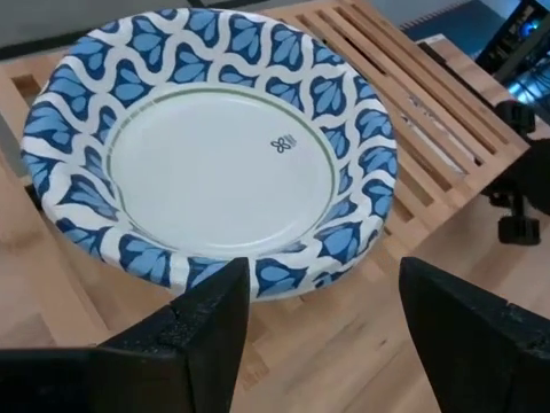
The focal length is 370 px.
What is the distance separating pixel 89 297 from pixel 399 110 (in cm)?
28.8

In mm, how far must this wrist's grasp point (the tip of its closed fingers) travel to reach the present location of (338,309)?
117

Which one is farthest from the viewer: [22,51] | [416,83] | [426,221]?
[22,51]

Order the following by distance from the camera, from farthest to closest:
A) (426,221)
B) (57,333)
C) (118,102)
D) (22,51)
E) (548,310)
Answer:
1. (22,51)
2. (548,310)
3. (426,221)
4. (118,102)
5. (57,333)

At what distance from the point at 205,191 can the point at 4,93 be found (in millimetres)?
149

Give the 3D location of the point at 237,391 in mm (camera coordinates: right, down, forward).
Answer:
(-18, 90, 180)

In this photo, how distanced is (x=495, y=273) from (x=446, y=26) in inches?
115.09

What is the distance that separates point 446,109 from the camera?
36.7 cm

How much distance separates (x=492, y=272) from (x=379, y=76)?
0.328m

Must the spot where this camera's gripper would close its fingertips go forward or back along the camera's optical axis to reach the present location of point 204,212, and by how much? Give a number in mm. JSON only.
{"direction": "forward", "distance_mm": 92}

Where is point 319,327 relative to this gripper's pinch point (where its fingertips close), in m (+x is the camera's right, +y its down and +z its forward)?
(0.010, 0.048, 0.098)

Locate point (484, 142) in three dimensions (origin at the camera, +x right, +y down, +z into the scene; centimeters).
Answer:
(20.3, -6.2, 34.9)

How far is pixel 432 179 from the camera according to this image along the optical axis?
0.297 m

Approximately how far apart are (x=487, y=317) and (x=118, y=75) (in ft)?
0.719

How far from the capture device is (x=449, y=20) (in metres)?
2.896

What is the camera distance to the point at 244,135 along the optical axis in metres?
0.235

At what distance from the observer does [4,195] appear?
0.672 feet

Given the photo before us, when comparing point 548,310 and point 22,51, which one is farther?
point 22,51

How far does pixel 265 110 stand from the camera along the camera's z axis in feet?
0.819

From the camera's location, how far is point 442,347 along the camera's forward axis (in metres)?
0.080

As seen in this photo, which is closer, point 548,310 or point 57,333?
point 57,333

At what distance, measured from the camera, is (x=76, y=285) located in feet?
0.619

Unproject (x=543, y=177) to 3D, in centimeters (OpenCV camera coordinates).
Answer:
(25.6, -2.8, 33.9)

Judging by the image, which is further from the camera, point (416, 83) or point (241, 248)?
point (416, 83)

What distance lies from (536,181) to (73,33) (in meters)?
1.796

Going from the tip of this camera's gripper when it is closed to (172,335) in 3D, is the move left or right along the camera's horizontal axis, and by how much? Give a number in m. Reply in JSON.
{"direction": "left", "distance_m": 0.032}

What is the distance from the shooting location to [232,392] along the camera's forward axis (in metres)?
0.087
